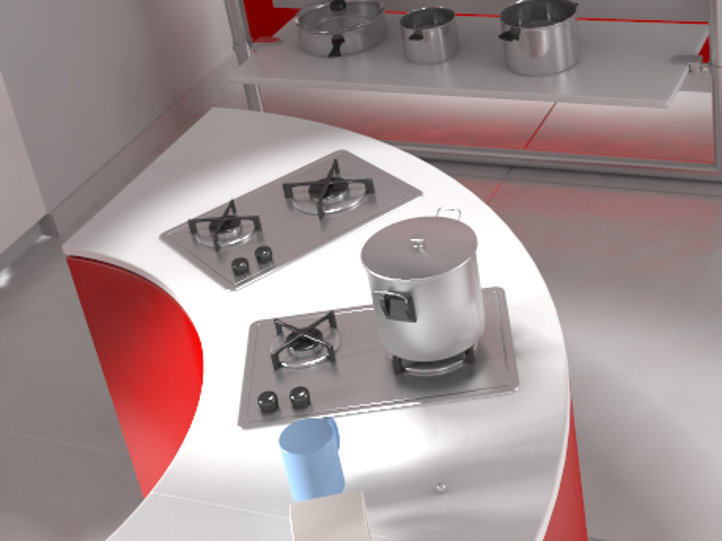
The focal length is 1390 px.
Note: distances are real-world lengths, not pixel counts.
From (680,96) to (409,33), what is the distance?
1081mm

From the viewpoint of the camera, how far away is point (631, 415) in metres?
3.46

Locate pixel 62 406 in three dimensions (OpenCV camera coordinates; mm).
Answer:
(-815, 370, 3911)

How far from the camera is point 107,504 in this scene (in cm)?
353

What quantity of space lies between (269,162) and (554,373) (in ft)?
3.30

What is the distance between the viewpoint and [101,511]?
11.5ft

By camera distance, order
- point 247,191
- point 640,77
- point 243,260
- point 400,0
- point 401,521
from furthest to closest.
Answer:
1. point 400,0
2. point 640,77
3. point 247,191
4. point 243,260
5. point 401,521

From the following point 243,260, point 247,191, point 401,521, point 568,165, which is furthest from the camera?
point 568,165

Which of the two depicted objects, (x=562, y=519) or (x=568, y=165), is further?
(x=568, y=165)

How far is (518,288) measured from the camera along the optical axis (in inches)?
96.4

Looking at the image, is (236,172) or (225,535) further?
(236,172)

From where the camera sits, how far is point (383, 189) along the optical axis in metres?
2.81

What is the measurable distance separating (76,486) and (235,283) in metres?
1.23

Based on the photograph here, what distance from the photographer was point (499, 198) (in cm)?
445

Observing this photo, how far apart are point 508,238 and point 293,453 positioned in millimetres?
773

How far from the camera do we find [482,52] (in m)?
4.42

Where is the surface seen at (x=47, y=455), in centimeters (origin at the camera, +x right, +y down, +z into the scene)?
(-81, 48, 374)

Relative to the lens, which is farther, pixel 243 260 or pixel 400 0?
pixel 400 0

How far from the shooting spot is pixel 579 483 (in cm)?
229

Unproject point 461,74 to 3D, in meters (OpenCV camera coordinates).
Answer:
(0.31, -0.61, 4.30)

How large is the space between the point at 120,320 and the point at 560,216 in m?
1.82

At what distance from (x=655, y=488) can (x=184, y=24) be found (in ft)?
9.26

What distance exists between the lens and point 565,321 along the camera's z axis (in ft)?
12.6
